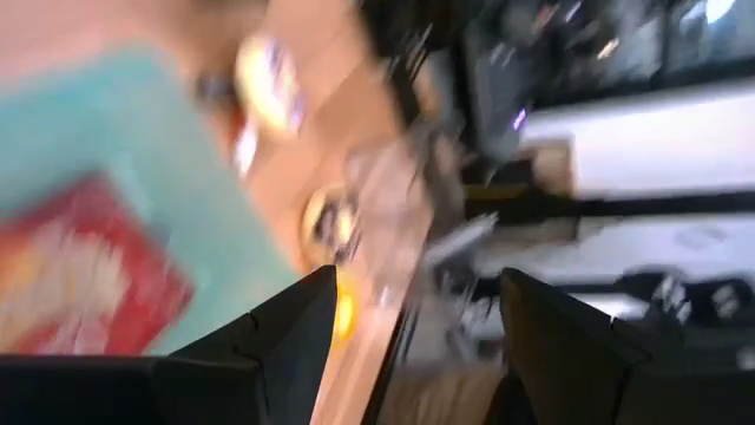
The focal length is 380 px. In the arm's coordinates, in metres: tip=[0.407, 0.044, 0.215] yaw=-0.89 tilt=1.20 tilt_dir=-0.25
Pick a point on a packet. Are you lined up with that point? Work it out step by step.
Packet: at (83, 278)
Going straight down, the gripper lands at: (43, 295)
Error right in the image ≈ 0.016 m
Error up in the image ≈ 0.010 m
Image right, in the arm's axes = (cos(yaw), sin(yaw)) = (cos(-0.89), sin(-0.89)) = (0.629, -0.777)
Image up, in the arm's axes = (-sin(yaw), cos(yaw)) = (0.777, 0.629)
Move = error right × image right + error up × image up = 0.016 × (0.629, -0.777) + 0.010 × (0.777, 0.629) = (0.018, -0.006) m
New position = tip + move = (0.407, 0.044) + (0.018, -0.006) = (0.425, 0.038) m
Distance to move = √(0.018² + (-0.006)²) = 0.019 m
Lined up (within 0.02 m)? 0.019 < 0.02, so yes
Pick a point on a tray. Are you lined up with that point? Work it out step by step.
Tray: at (83, 131)
Going straight down, the gripper lands at: (43, 295)
Error right in the image ≈ 0.002 m
Error up in the image ≈ 0.096 m
Image right, in the arm's axes = (cos(yaw), sin(yaw)) = (cos(-0.89), sin(-0.89)) = (0.629, -0.777)
Image up, in the arm's axes = (-sin(yaw), cos(yaw)) = (0.777, 0.629)
Move = error right × image right + error up × image up = 0.002 × (0.629, -0.777) + 0.096 × (0.777, 0.629) = (0.076, 0.059) m
New position = tip + move = (0.407, 0.044) + (0.076, 0.059) = (0.483, 0.103) m
Distance to move = √(0.076² + 0.059²) = 0.096 m
Lined up (within 0.02 m)? 0.096 ≥ 0.02, so no
